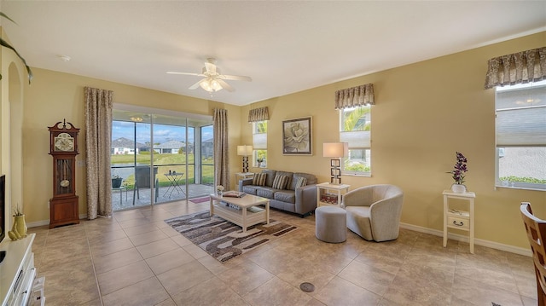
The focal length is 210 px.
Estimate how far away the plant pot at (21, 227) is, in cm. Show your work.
Opposite edges: (17, 215), (22, 238)
Real span ≈ 23.3 cm
Span in the image = sqrt((22 - 17)^2 + (238 - 215)^2) = 24 px
Distance from the camera = focal length * real span / span in the image = 210 * 23.3 / 24 = 203.9 cm
